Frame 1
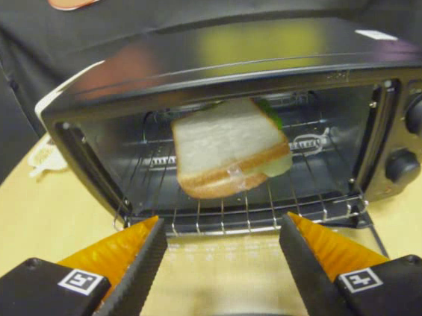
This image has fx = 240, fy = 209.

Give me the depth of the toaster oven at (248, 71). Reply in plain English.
I'd estimate 0.115 m.
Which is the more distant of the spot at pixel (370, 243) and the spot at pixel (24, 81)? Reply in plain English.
That would be the spot at pixel (24, 81).
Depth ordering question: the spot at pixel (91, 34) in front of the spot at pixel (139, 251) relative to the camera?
no
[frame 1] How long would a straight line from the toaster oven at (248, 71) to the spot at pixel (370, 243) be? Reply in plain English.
The distance is about 0.220 m.
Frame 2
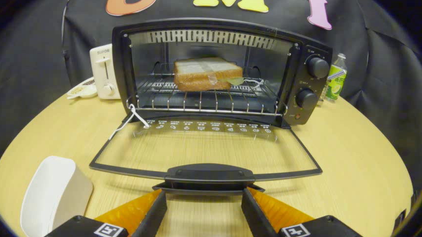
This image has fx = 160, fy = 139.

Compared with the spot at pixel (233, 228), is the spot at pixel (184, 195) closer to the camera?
no
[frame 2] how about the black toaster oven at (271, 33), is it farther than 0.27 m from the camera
no
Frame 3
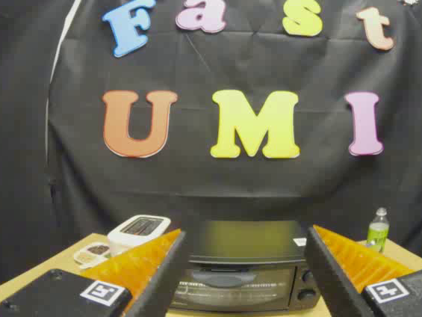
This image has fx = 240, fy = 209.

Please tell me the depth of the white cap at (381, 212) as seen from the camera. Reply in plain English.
It's 0.515 m away.
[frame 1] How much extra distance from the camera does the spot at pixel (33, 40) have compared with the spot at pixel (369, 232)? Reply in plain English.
0.295 m farther.
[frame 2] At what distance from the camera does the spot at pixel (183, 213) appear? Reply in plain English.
The depth is 0.130 m.
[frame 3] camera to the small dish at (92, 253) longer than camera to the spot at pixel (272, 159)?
no
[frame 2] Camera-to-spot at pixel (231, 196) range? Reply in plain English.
Looks like 0.151 m.
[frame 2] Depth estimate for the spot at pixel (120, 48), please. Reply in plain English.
About 0.164 m.
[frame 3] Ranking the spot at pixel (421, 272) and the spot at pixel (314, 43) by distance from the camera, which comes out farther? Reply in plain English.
The spot at pixel (314, 43) is more distant.
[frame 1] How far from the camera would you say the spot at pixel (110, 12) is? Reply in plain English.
0.474 m or so.
